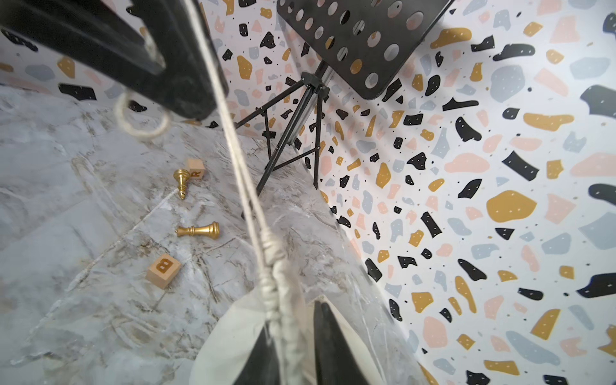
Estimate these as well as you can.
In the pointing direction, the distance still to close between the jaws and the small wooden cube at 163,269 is 161 mm.
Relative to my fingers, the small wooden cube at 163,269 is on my left.
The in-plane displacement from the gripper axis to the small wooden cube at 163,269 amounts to 197 mm to the left and 138 mm down.
